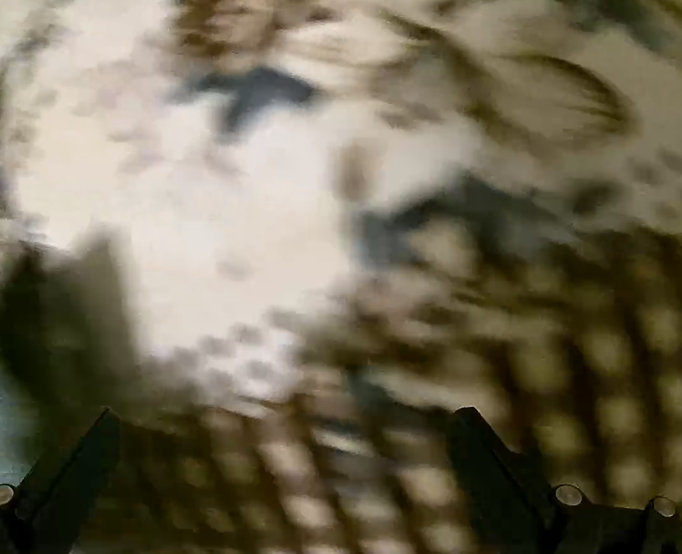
Along the camera's viewing axis, the surface at (x=271, y=382) is 16.8 centimeters out.
In the real scene, the surface at (x=247, y=68) and the surface at (x=450, y=154) are separated by 11.6 centimeters, point to point.
How much farther the surface at (x=34, y=158) is than the surface at (x=514, y=15) from the camera: 12.8 centimeters.
Measured from the camera, the surface at (x=437, y=321) is 14.7 centimeters away.
Measured from the camera, the surface at (x=247, y=68) is 18.5 centimeters away.
Looking through the camera, the surface at (x=509, y=174) is about 13.9 centimeters away.
